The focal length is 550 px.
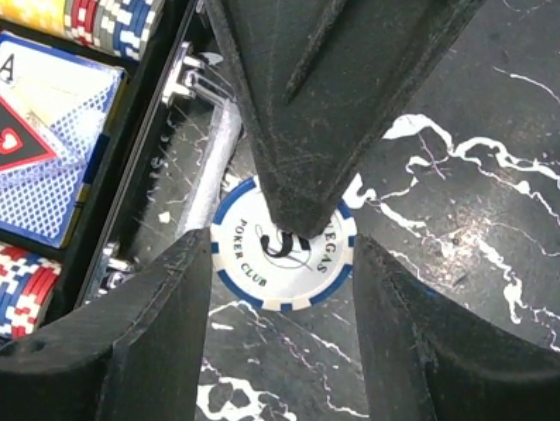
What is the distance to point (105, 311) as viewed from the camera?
3.58 inches

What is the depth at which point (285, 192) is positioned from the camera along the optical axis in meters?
0.137

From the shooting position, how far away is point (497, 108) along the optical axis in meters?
0.298

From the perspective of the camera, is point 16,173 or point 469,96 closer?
point 16,173

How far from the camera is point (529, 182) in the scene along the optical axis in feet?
0.971

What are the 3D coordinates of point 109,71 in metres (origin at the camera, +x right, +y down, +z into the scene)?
(-0.083, -0.068, 0.266)

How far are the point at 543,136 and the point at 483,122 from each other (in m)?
0.034

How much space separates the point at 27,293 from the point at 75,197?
48 millimetres

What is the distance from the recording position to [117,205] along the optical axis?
264mm

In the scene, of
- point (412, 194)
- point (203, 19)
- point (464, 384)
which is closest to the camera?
point (464, 384)

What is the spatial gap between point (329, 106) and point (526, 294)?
21.6cm

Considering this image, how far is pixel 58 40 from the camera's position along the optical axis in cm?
28.0

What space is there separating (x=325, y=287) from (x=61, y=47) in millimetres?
206

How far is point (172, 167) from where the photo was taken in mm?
299

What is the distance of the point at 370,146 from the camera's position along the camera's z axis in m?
0.129

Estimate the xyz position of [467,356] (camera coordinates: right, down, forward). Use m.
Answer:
(0.024, 0.018, 0.070)

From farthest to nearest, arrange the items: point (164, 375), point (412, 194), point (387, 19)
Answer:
point (412, 194), point (387, 19), point (164, 375)

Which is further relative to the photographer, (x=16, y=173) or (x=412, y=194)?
(x=412, y=194)

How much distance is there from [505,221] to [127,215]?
0.198 m

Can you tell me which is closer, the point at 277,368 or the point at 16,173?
the point at 16,173

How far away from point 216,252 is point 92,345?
0.248 feet

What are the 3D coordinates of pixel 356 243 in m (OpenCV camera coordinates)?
(0.019, 0.008, 0.136)

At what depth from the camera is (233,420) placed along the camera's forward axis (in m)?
0.290
